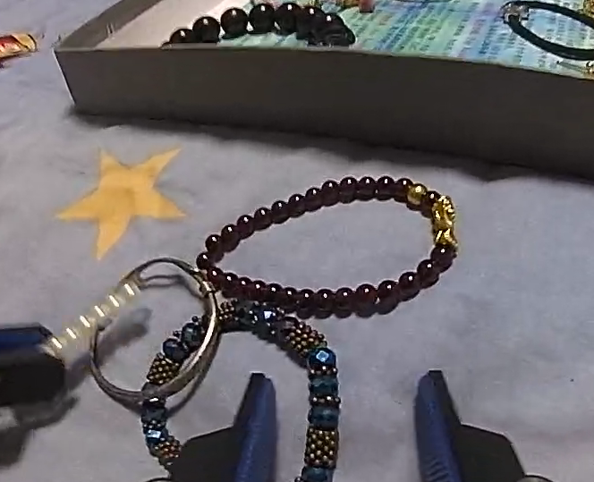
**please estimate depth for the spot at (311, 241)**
approx. 16.1 cm

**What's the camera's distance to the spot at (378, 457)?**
approx. 11.6 cm

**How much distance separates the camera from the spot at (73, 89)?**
approx. 23.8 cm

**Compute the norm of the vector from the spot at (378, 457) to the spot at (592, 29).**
approx. 21.3 cm

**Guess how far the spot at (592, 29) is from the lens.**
approx. 21.5 cm

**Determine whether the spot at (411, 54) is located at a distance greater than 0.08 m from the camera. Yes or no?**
yes

